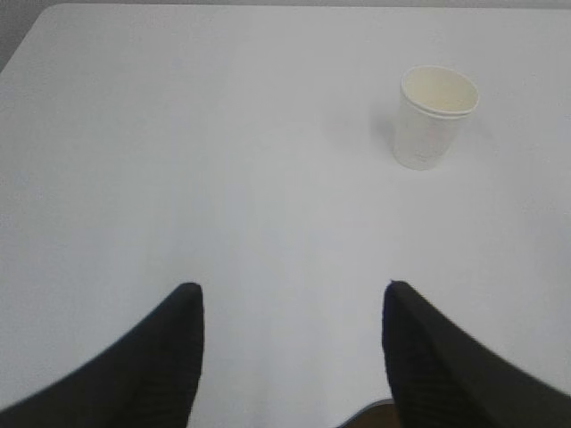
(1) please estimate depth for the point at <117, 145>
Solution: 19.4 inches
(2) Say the depth of the point at <14, 95>.
Solution: 21.4 inches
(3) 47 inches: is the point at <294, 137> farther than that from the camera? True or false?
Solution: false
(4) depth of the point at <393, 200>
Solution: 17.8 inches
(5) How far away does the point at <194, 111> sit from the point where this was shot?
Solution: 21.0 inches
(6) Can you measure the point at <14, 95> to the point at <87, 175>?
Solution: 7.0 inches
(7) Distance from the point at <393, 200> to the point at <19, 164>?
Solution: 15.7 inches
